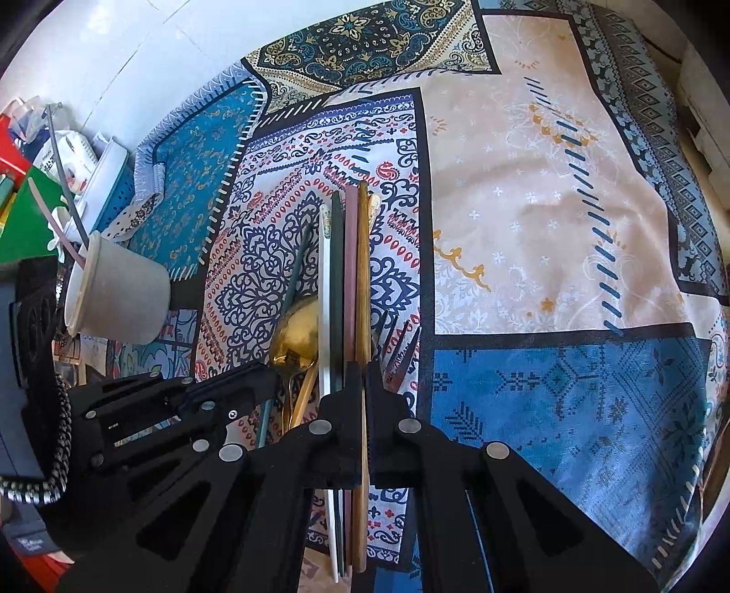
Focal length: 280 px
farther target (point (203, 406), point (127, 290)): point (127, 290)
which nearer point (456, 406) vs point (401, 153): point (456, 406)
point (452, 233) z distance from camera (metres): 0.14
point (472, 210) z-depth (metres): 0.14
